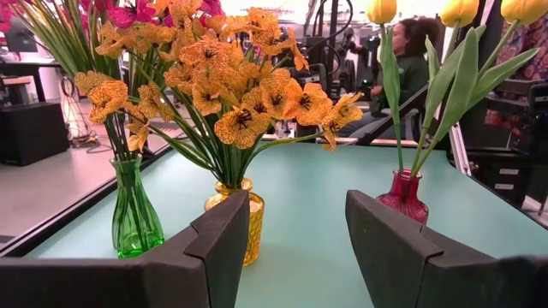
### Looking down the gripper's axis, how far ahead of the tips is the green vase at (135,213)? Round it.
approx. 21 centimeters

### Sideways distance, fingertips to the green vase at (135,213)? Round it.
19 centimeters left

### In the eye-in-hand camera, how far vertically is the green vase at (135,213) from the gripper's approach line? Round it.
13 centimeters down

